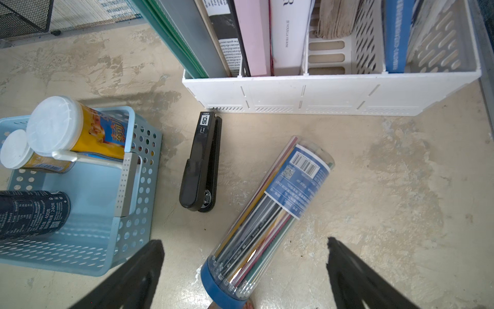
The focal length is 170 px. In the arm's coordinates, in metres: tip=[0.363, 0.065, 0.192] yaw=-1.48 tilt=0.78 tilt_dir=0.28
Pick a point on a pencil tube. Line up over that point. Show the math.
Pencil tube: pixel (235, 266)
Going straight down, the gripper lands at: (264, 229)
Error right in the image ~ -0.035 m
Error up in the image ~ -0.039 m
Image right, in the arm's axes = (cos(yaw), sin(yaw)) = (cos(-1.48), sin(-1.48)) = (0.091, -0.996)
Image up, in the arm's axes = (-sin(yaw), cos(yaw)) = (0.996, 0.091)
Move = error right * image right + error up * image up = -0.035 * (0.091, -0.996) + (-0.039) * (0.996, 0.091) = (-0.042, 0.031) m
Target = tip + move = (0.363, 0.065) + (-0.042, 0.031) = (0.321, 0.096) m
Distance to move = sqrt((-0.042)**2 + 0.031**2) = 0.052 m
Lined up before the move (within 0.02 m)? 0.052 >= 0.02, so no
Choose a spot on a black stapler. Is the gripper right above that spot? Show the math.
Black stapler: pixel (199, 179)
Going straight down, the gripper lands at: (264, 229)
Error right in the image ~ -0.087 m
Error up in the image ~ 0.058 m
Image right, in the arm's axes = (cos(yaw), sin(yaw)) = (cos(-1.48), sin(-1.48)) = (0.091, -0.996)
Image up, in the arm's axes = (-sin(yaw), cos(yaw)) = (0.996, 0.091)
Move = error right * image right + error up * image up = -0.087 * (0.091, -0.996) + 0.058 * (0.996, 0.091) = (0.050, 0.092) m
Target = tip + move = (0.363, 0.065) + (0.050, 0.092) = (0.413, 0.157) m
Distance to move = sqrt(0.050**2 + 0.092**2) = 0.105 m
Lined up (within 0.02 m)? 0.105 >= 0.02, so no
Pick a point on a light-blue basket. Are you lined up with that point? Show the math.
Light-blue basket: pixel (98, 239)
Going straight down, the gripper lands at: (264, 229)
Error right in the image ~ -0.301 m
Error up in the image ~ -0.029 m
Image right, in the arm's axes = (cos(yaw), sin(yaw)) = (cos(-1.48), sin(-1.48)) = (0.091, -0.996)
Image up, in the arm's axes = (-sin(yaw), cos(yaw)) = (0.996, 0.091)
Move = error right * image right + error up * image up = -0.301 * (0.091, -0.996) + (-0.029) * (0.996, 0.091) = (-0.056, 0.297) m
Target = tip + move = (0.363, 0.065) + (-0.056, 0.297) = (0.307, 0.362) m
Distance to move = sqrt((-0.056)**2 + 0.297**2) = 0.302 m
Lined up (within 0.02 m)? 0.302 >= 0.02, so no
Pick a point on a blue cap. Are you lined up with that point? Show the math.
Blue cap: pixel (222, 298)
Going straight down, the gripper lands at: (264, 229)
Error right in the image ~ -0.047 m
Error up in the image ~ -0.067 m
Image right, in the arm's axes = (cos(yaw), sin(yaw)) = (cos(-1.48), sin(-1.48)) = (0.091, -0.996)
Image up, in the arm's axes = (-sin(yaw), cos(yaw)) = (0.996, 0.091)
Move = error right * image right + error up * image up = -0.047 * (0.091, -0.996) + (-0.067) * (0.996, 0.091) = (-0.071, 0.041) m
Target = tip + move = (0.363, 0.065) + (-0.071, 0.041) = (0.292, 0.106) m
Distance to move = sqrt((-0.071)**2 + 0.041**2) = 0.082 m
Lined up (within 0.02 m)? 0.082 >= 0.02, so no
